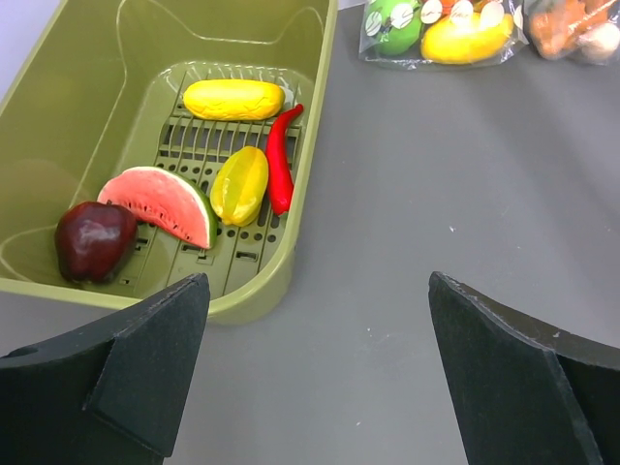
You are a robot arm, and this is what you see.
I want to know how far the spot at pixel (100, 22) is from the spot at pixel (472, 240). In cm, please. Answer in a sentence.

The distance is about 49.0 centimetres.

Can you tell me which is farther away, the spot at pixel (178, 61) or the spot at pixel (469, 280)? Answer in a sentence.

The spot at pixel (178, 61) is further away.

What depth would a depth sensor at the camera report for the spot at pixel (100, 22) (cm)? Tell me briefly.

41.8 centimetres, roughly.

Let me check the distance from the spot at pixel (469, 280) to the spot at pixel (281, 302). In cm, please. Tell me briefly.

Close to 21.2 centimetres.

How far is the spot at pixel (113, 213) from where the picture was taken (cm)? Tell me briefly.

Looks like 37.9 centimetres.

